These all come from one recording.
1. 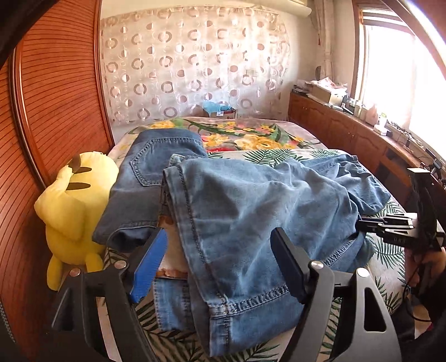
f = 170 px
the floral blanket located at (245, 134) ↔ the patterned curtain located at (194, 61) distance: 113 cm
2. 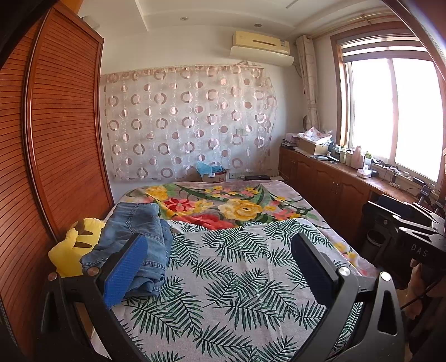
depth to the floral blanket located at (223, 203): 125 cm
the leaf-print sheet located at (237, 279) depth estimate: 36 cm
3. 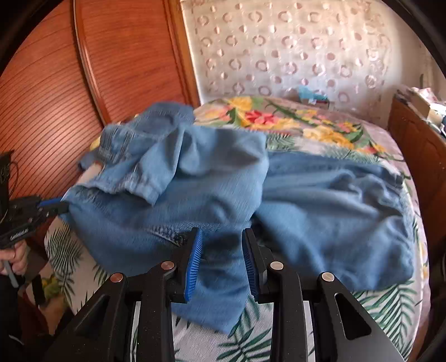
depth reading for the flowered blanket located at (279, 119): 97 cm
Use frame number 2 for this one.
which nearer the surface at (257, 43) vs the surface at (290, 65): The surface at (257, 43)
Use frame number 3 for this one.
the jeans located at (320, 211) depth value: 19 cm
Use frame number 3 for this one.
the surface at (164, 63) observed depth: 86 cm
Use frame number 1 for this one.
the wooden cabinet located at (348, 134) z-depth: 118 cm
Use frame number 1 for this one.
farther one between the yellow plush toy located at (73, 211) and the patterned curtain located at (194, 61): The patterned curtain
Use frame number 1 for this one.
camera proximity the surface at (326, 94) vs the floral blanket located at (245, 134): The floral blanket located at (245, 134)
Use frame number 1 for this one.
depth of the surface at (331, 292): 5 cm
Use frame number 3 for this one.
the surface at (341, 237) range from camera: 16 cm
